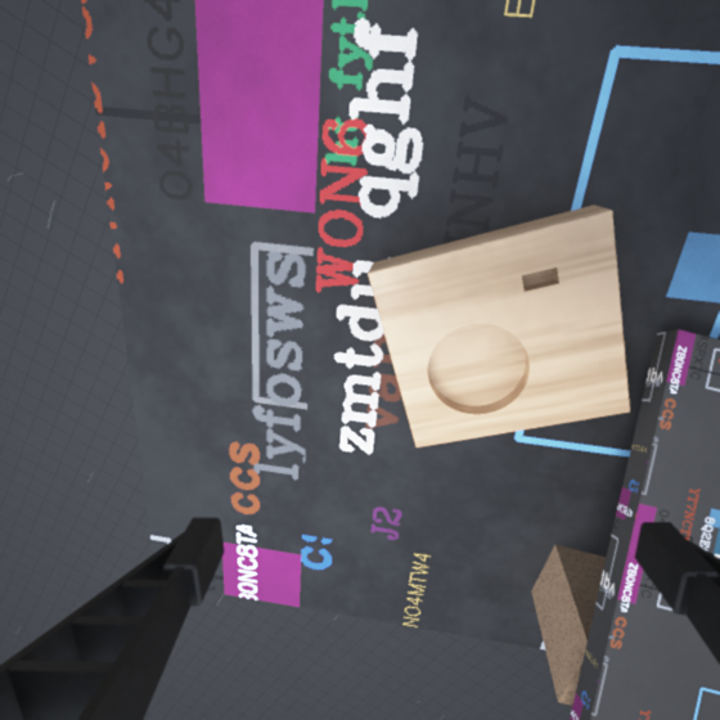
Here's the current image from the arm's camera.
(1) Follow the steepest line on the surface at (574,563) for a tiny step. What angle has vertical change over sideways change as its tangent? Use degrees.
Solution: Approx. 90°.
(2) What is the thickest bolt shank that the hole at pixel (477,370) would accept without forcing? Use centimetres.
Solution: Approx. 5 centimetres.
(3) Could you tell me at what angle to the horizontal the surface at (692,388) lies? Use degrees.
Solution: Approx. 26°.
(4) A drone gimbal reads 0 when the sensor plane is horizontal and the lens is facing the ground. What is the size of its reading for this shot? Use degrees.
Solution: Approx. 24°.
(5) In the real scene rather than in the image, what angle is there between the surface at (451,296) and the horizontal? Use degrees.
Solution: Approx. 0°.
